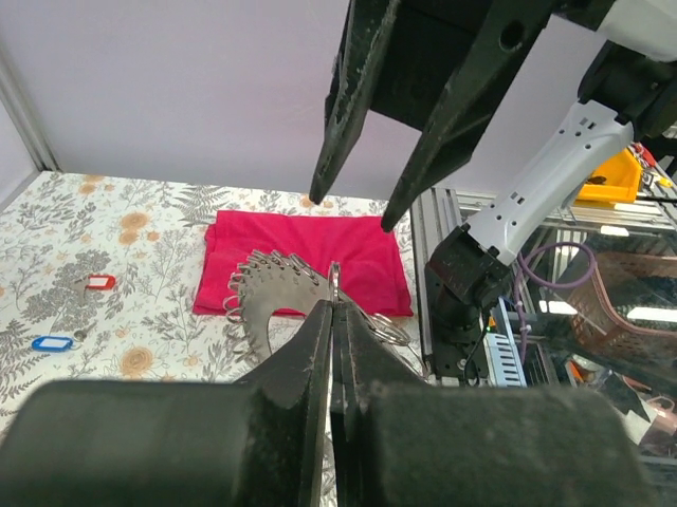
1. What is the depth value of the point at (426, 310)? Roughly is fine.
That's 60 cm.
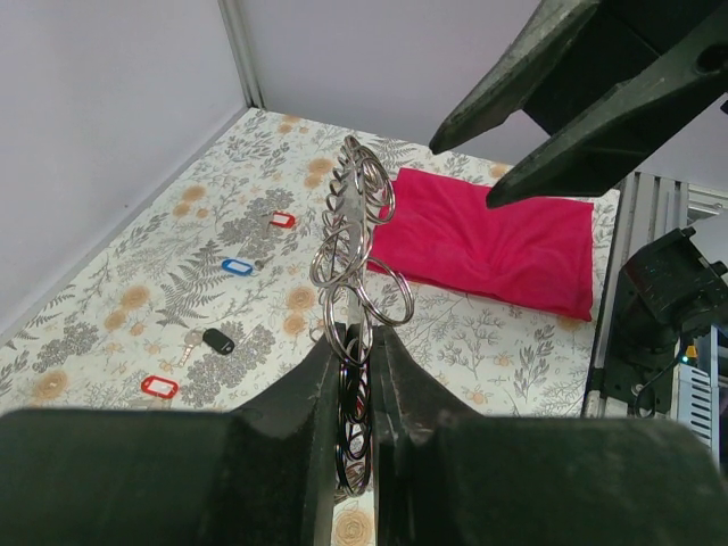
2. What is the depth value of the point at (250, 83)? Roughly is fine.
That's 90 cm.
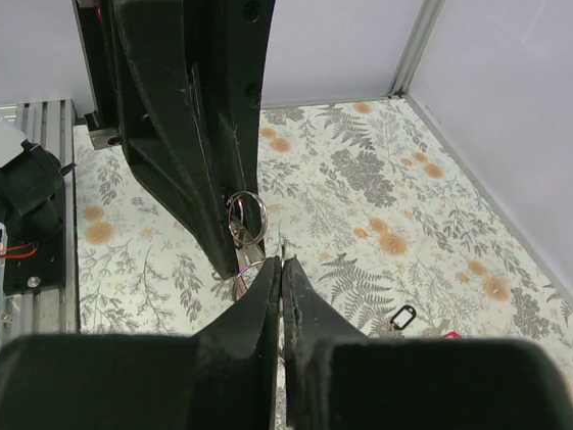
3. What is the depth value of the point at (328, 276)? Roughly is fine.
That's 59 cm.
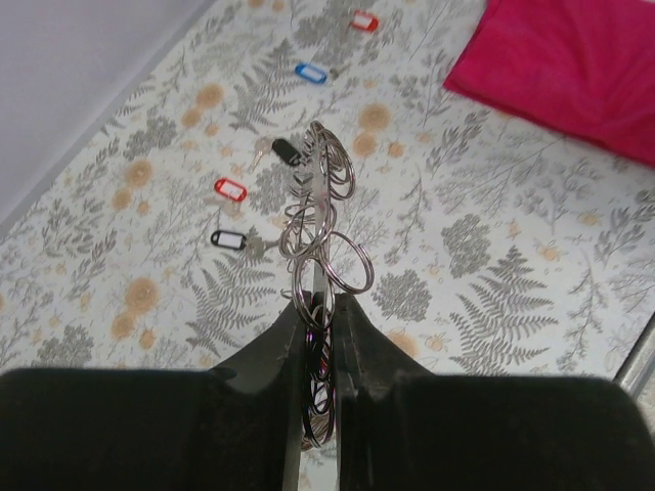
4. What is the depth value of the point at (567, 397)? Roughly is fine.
That's 3 cm.
